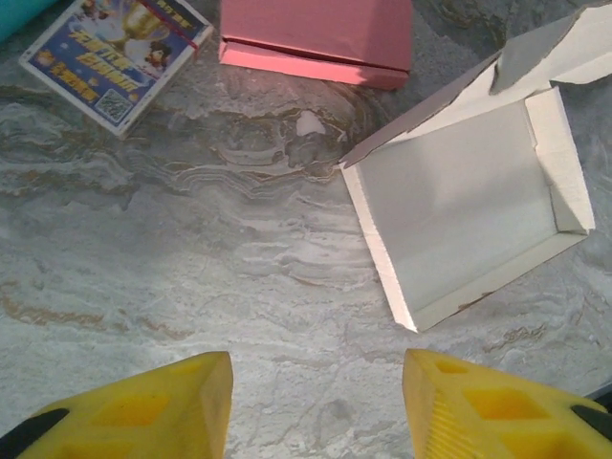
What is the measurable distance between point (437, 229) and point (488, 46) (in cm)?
16.7

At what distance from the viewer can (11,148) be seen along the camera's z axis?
20.8 cm

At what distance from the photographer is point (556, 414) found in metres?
0.060

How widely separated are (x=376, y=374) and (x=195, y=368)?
0.790ft

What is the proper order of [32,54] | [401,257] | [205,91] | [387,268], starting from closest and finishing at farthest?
[32,54] → [205,91] → [387,268] → [401,257]

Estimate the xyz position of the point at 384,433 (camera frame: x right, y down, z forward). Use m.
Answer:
(0.059, 0.162, 0.296)

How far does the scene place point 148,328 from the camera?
0.235 metres

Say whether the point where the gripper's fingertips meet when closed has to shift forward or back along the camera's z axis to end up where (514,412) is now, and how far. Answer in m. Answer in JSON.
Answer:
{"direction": "back", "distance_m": 0.024}

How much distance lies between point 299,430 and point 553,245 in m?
0.273

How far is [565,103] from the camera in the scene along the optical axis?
1.168 feet

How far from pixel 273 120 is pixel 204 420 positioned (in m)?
0.218

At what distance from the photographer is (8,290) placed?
209 millimetres

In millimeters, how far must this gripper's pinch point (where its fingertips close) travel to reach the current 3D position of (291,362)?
186

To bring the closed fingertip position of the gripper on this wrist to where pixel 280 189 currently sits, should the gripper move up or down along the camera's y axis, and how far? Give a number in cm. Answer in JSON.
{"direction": "up", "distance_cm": 6.3}

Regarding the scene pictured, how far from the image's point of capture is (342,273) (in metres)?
0.280

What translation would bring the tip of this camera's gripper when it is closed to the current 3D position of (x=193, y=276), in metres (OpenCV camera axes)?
(-0.077, -0.005, 0.151)

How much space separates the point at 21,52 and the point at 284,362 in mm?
249

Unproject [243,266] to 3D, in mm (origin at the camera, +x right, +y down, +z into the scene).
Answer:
(-46, 25, 255)

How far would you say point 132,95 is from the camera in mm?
212

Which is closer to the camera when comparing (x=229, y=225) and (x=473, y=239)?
(x=229, y=225)

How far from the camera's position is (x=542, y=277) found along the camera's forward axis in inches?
13.82

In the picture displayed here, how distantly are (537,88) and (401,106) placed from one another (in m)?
0.126

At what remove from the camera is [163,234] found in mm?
237

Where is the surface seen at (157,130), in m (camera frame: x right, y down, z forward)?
(-0.096, -0.062, 0.234)

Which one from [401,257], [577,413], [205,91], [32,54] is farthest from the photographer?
[401,257]

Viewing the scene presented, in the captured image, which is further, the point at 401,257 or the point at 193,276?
the point at 401,257

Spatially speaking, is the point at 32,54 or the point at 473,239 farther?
the point at 473,239
